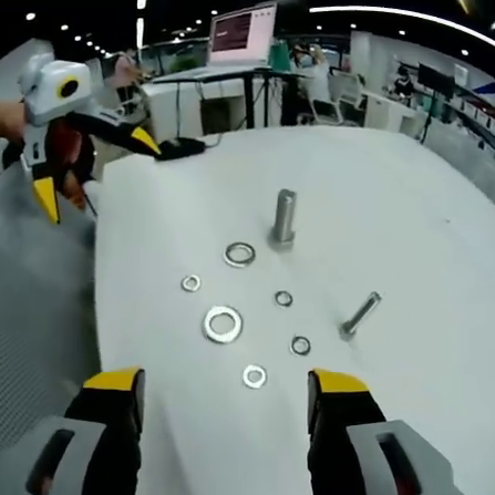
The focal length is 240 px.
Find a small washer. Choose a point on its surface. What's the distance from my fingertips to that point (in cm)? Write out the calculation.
Where the fingertips would meet: pixel (222, 378), depth ≈ 12.5 cm
Small washer: pixel (240, 246), depth ≈ 26.1 cm
Ahead = object depth - fingertip depth = 26.1 - 12.5 = 13.6 cm
Right of the fingertips ≈ 2.5 cm
Down from the fingertips ≈ -9.0 cm
Distance = √(ahead² + right² + down²) = √(13.6² + 2.5² + (-9.0)²) = 16.5 cm
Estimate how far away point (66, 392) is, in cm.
15.8
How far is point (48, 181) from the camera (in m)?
0.175
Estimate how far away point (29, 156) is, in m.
0.168
